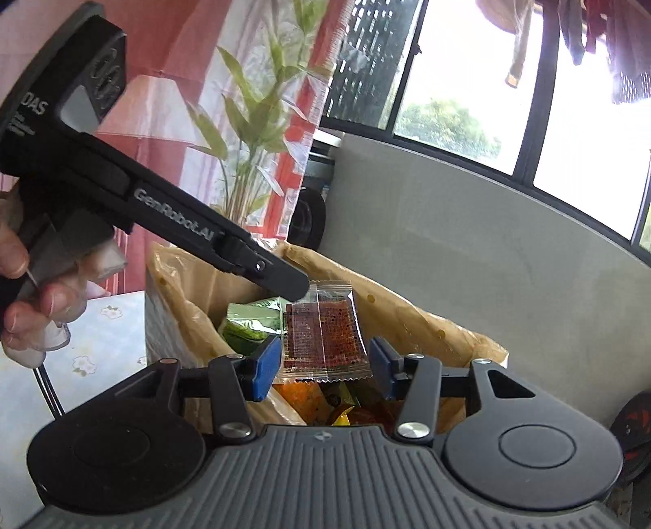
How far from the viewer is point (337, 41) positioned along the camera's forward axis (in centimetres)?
68.7

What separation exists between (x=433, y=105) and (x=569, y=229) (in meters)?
0.901

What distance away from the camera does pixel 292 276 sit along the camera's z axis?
0.165 metres

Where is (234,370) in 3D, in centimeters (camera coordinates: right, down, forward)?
(-2.7, 3.0, 8.5)

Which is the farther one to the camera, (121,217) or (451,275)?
(451,275)

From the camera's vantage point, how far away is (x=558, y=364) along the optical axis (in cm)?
110.9

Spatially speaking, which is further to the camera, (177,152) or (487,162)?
(487,162)

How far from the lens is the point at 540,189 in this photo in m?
1.160

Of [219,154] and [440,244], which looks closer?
[219,154]

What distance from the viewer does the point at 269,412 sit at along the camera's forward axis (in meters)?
0.133

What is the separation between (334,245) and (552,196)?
1155mm

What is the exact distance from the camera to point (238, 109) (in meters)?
0.586

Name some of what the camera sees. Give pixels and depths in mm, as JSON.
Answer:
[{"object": "green bag", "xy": [252, 321], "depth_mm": 268}, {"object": "floral tablecloth", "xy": [101, 318], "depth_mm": 429}, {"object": "box", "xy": [407, 309], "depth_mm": 306}, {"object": "plant", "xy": [252, 134], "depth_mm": 652}]

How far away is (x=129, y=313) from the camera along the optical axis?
0.473 meters

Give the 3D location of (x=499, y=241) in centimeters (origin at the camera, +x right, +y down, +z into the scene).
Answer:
(77.9, -12.3, 118.8)

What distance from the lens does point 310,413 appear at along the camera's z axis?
0.995ft

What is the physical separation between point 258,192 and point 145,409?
2.426 feet
